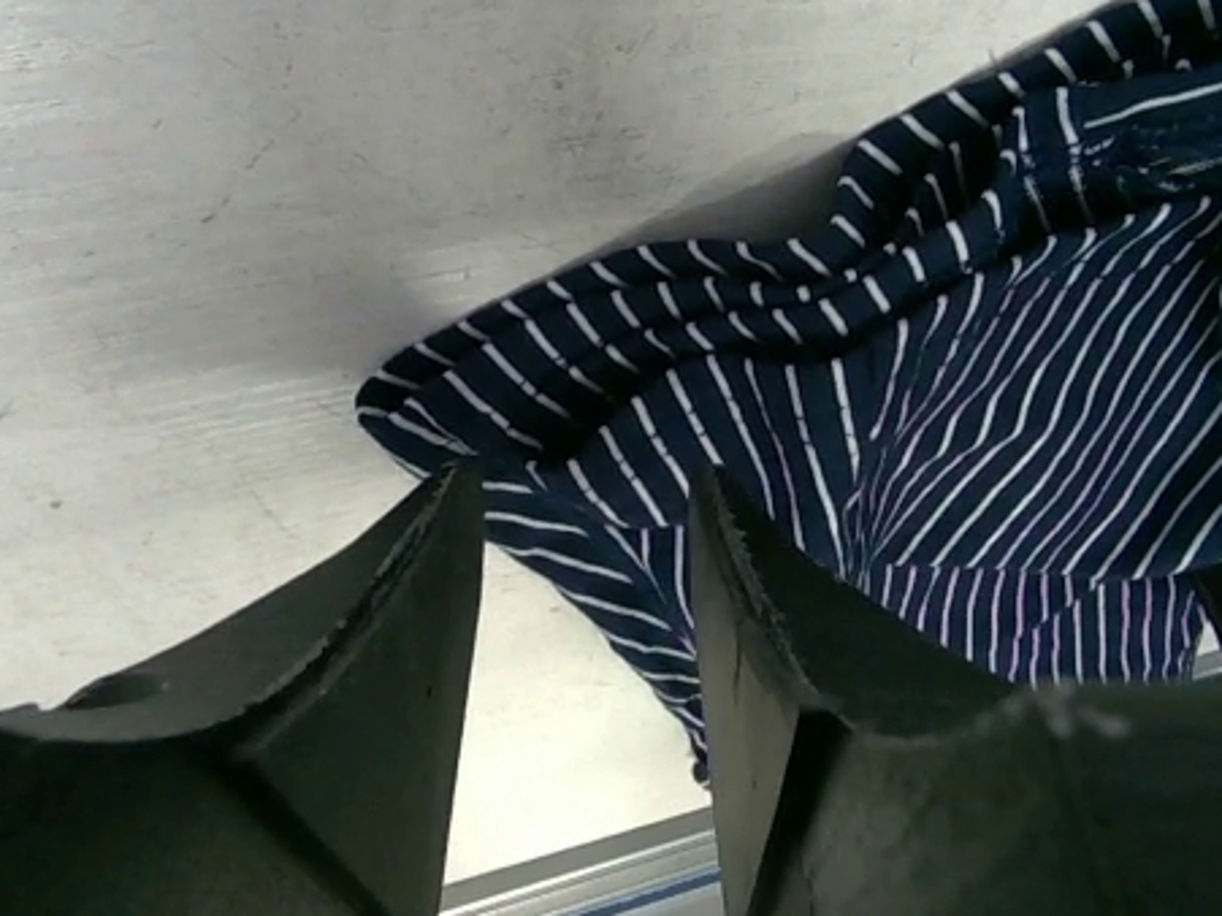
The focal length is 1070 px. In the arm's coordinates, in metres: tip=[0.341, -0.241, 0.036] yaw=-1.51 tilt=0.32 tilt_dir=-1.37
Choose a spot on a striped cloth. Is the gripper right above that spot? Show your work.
Striped cloth: at (1128, 294)
Where the gripper would land: (558, 392)
Error right in the picture ≈ 0.090 m
Error up in the picture ≈ 0.005 m
Picture right, in the arm's axes = (cos(yaw), sin(yaw)) = (cos(-1.51), sin(-1.51)) = (0.061, -0.998)
Picture up, in the arm's axes = (-sin(yaw), cos(yaw)) = (0.998, 0.061)
Move = error right × picture right + error up × picture up = 0.090 × (0.061, -0.998) + 0.005 × (0.998, 0.061) = (0.010, -0.090) m
Target = tip + move = (0.341, -0.241) + (0.010, -0.090) = (0.351, -0.331) m
Length of the move = √(0.010² + (-0.090)²) = 0.091 m
Lined up (within 0.02 m)? 0.091 ≥ 0.02, so no
